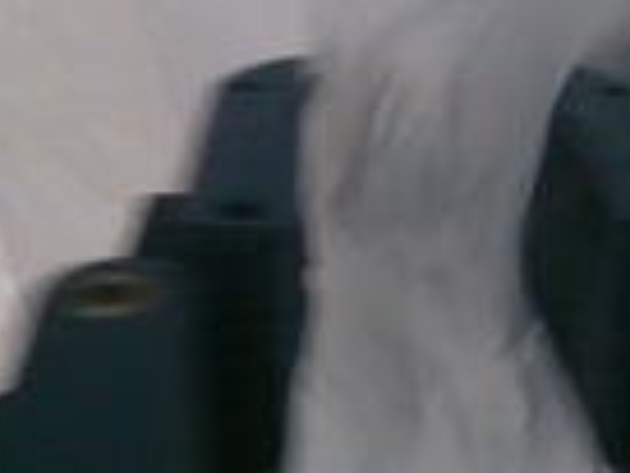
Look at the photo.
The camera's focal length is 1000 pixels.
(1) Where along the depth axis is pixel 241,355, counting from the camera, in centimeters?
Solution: 8 cm
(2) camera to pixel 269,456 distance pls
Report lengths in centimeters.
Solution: 9 cm
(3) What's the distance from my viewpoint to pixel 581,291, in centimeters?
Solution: 9 cm
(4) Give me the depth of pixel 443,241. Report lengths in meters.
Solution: 0.12 m
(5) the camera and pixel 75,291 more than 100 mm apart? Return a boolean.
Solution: false
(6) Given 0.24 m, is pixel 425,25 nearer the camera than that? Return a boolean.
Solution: true
